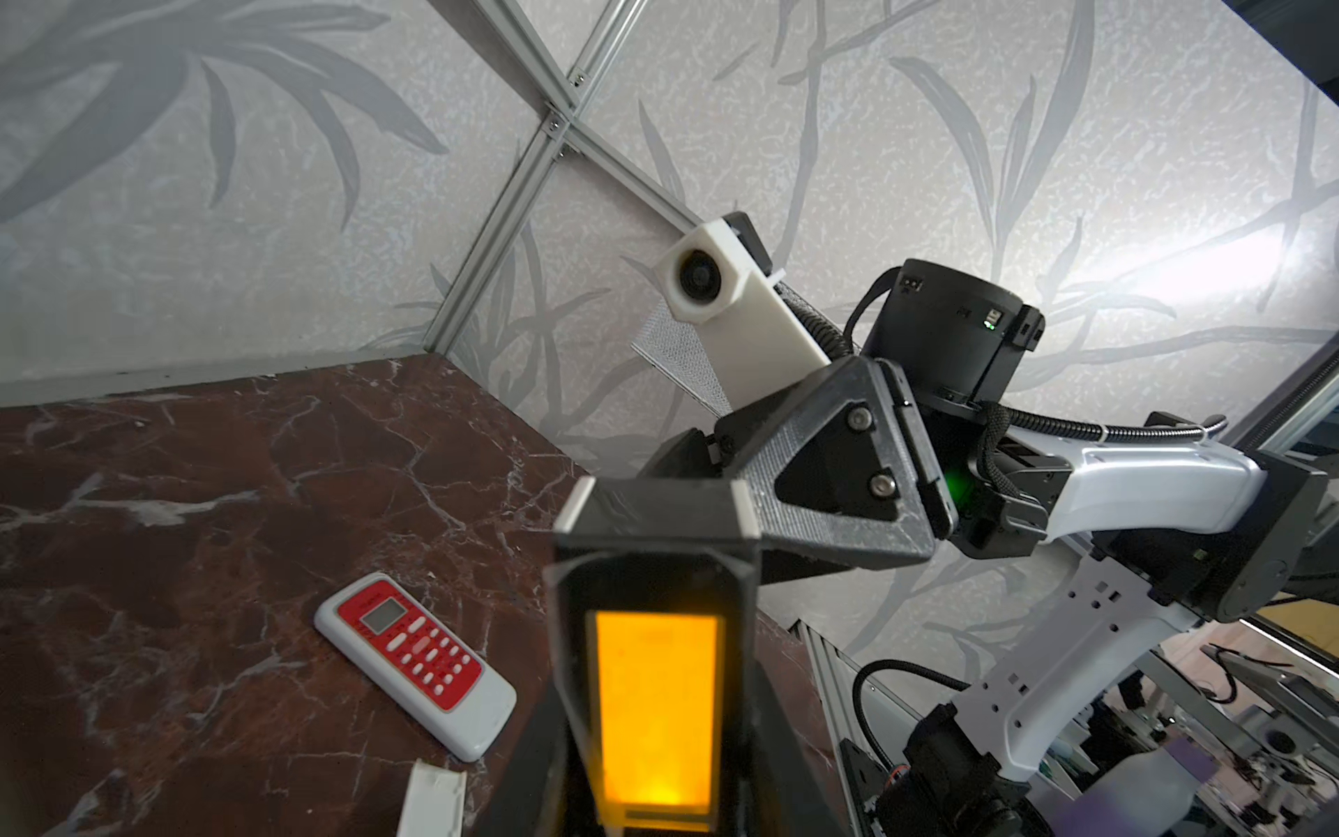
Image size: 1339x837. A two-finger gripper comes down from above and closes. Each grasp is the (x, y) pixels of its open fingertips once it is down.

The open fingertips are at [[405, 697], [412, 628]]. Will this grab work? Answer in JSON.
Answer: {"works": false, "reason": "too_narrow"}

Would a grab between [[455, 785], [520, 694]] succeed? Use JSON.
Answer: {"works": false, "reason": "off_balance"}

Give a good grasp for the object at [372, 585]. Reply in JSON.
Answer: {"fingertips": [[410, 762], [488, 654]]}

